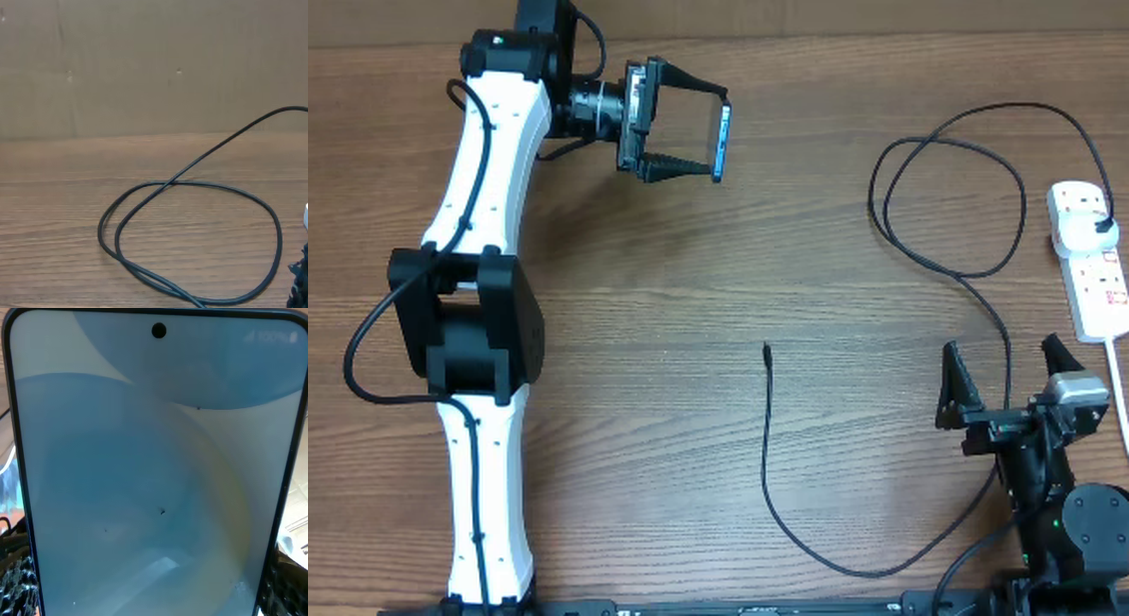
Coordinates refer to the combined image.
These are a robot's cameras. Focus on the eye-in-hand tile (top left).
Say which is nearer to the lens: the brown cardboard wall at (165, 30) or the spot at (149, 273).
Should be the spot at (149, 273).
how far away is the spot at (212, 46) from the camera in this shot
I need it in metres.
0.572 m.
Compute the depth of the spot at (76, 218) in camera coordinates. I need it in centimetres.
The spot at (76, 218) sits about 42.2 cm away.
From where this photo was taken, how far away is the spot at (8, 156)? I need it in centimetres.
The camera is 58.7 cm from the spot at (8, 156).
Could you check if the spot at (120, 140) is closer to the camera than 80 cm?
yes
